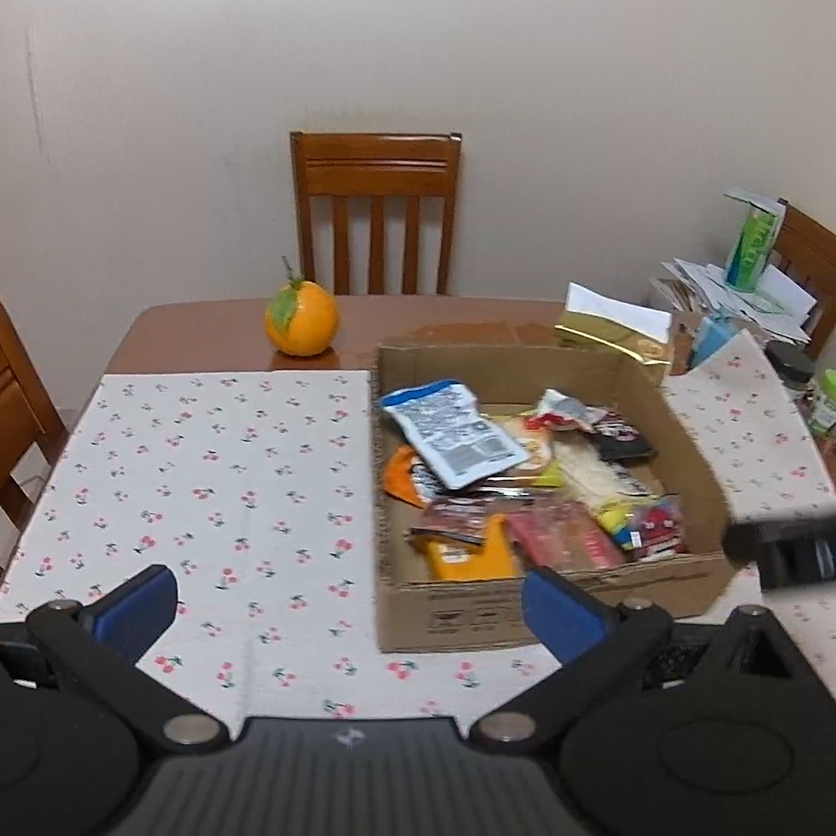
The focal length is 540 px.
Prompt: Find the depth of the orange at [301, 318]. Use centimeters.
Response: That's 53.9 cm.

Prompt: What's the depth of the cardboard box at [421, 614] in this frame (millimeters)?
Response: Maybe 287 mm.

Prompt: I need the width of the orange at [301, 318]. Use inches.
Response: 3.0 in, roughly.

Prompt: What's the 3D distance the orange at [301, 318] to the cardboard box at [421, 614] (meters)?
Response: Roughly 0.348 m.

